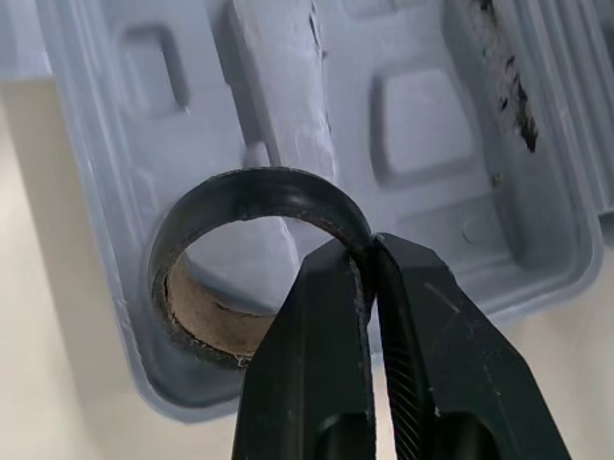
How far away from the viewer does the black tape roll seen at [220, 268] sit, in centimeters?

I'd say 11.5 centimeters.

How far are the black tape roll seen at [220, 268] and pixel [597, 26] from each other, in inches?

It's about 4.6 inches.

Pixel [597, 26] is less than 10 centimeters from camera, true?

No.

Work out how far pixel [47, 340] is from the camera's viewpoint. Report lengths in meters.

I'd estimate 0.118 meters.

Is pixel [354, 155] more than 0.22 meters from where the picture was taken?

No.

